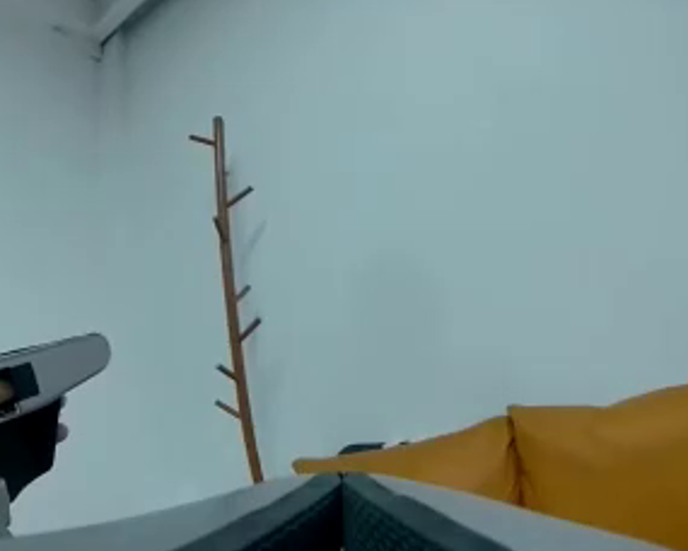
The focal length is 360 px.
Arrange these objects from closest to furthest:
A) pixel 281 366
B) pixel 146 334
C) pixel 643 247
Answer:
pixel 643 247
pixel 281 366
pixel 146 334

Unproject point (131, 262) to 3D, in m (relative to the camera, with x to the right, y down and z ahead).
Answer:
(-0.887, -0.059, 1.396)

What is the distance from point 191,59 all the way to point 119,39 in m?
0.675

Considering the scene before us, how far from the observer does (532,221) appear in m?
0.797

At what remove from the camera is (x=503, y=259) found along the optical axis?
0.821 meters

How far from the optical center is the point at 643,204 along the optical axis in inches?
27.05

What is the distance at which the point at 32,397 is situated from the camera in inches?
6.46

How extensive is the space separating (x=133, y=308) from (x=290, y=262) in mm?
784

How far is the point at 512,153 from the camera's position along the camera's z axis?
0.822 meters

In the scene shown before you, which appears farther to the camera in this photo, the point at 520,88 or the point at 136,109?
the point at 136,109

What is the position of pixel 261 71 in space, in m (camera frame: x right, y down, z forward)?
(-0.286, -0.718, 1.172)

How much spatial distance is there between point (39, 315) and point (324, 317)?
43.06 inches

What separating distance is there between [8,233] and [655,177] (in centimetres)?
201.8

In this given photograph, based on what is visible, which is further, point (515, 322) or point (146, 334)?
point (146, 334)

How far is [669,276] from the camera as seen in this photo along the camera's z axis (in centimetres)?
65.5

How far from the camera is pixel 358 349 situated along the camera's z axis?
965 mm

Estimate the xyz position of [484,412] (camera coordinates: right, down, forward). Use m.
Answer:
(0.337, 0.327, 0.813)

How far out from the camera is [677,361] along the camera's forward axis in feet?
2.073

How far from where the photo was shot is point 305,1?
1115mm

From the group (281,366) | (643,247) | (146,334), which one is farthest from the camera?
(146,334)

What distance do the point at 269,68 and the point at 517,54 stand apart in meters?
0.800

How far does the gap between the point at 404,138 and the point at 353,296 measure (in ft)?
1.464
